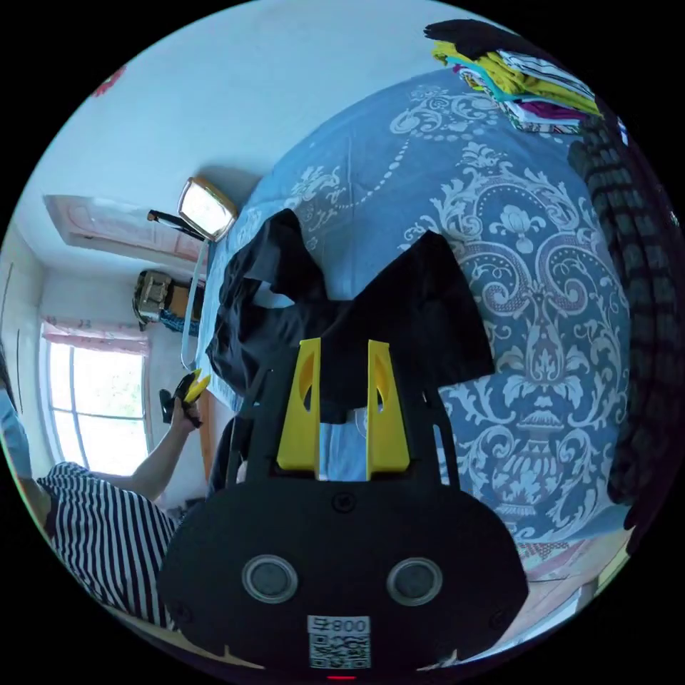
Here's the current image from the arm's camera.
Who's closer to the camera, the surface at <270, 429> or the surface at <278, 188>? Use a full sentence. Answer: Measured from the camera, the closer of the surface at <270, 429> and the surface at <278, 188> is the surface at <270, 429>.
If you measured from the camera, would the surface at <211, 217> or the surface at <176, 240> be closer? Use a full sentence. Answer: Comparing the surface at <211, 217> with the surface at <176, 240>, the nearer to the camera is the surface at <211, 217>.
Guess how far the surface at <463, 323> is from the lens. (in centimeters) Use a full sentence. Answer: The camera's distance to the surface at <463, 323> comes out to 16.9 centimeters.
